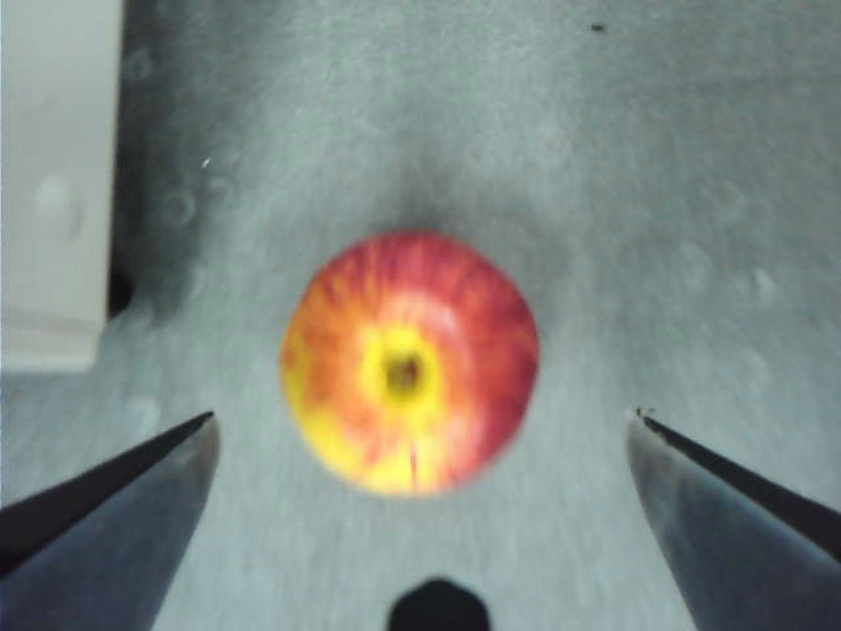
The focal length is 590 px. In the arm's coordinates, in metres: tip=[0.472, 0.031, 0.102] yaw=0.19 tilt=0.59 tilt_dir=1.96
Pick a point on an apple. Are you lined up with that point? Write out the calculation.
Apple: pixel (410, 362)
Spot straight below the gripper: (441, 429)
Error right in the picture ≈ -0.008 m
Error up in the picture ≈ 0.018 m
Picture right, in the arm's axes = (cos(yaw), sin(yaw)) = (cos(0.19), sin(0.19)) = (0.982, 0.189)
Picture up, in the arm's axes = (-sin(yaw), cos(yaw)) = (-0.189, 0.982)
Move = error right · picture right + error up · picture up = -0.008 · (0.982, 0.189) + 0.018 · (-0.189, 0.982) = (-0.011, 0.016) m
Goal = tip + move = (0.472, 0.031) + (-0.011, 0.016) = (0.461, 0.047) m
Distance to move = √((-0.011)² + 0.016²) = 0.019 m
Lined up (within 0.02 m)? 0.019 < 0.02, so yes
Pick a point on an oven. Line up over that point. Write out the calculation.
Oven: pixel (53, 184)
Spot straight below the gripper: (441, 429)
Error right in the picture ≈ -0.115 m
Error up in the picture ≈ 0.070 m
Picture right, in the arm's axes = (cos(yaw), sin(yaw)) = (cos(0.19), sin(0.19)) = (0.982, 0.189)
Picture up, in the arm's axes = (-sin(yaw), cos(yaw)) = (-0.189, 0.982)
Move = error right · picture right + error up · picture up = -0.115 · (0.982, 0.189) + 0.070 · (-0.189, 0.982) = (-0.126, 0.047) m
Goal = tip + move = (0.472, 0.031) + (-0.126, 0.047) = (0.346, 0.078) m
Distance to move = √((-0.126)² + 0.047²) = 0.134 m
Lined up before the move (within 0.02 m)? 0.134 ≥ 0.02, so no
